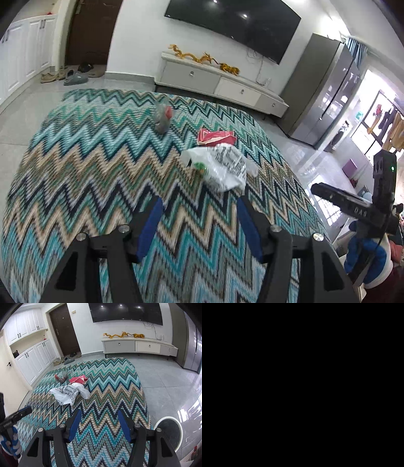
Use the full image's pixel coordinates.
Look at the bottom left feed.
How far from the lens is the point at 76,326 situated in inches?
48.07

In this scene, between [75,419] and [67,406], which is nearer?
[75,419]

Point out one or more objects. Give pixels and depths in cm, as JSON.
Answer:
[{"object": "crinkly white plastic bag", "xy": [68, 394], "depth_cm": 24.8}]

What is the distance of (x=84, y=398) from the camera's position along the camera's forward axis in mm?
252

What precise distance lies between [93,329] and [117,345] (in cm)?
65.5

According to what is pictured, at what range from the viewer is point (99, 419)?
19.4 cm

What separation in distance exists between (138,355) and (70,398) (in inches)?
67.19

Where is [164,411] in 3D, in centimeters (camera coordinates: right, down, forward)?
(64.9, 21.1, 56.2)

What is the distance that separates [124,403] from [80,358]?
1.941 m

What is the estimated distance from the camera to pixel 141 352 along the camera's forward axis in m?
1.258

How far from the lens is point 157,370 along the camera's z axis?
99.5cm

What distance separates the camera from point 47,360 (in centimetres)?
185.1

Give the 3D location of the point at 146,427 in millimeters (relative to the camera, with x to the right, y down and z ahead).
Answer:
(114, 89, 148)

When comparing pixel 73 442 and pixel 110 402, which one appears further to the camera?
pixel 110 402

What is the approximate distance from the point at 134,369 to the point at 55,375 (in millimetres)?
357

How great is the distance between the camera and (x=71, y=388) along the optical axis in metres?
0.245

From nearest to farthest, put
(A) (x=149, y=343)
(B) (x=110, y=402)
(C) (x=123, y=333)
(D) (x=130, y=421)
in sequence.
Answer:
(D) (x=130, y=421) → (B) (x=110, y=402) → (A) (x=149, y=343) → (C) (x=123, y=333)

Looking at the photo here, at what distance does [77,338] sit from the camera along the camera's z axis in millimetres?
1478
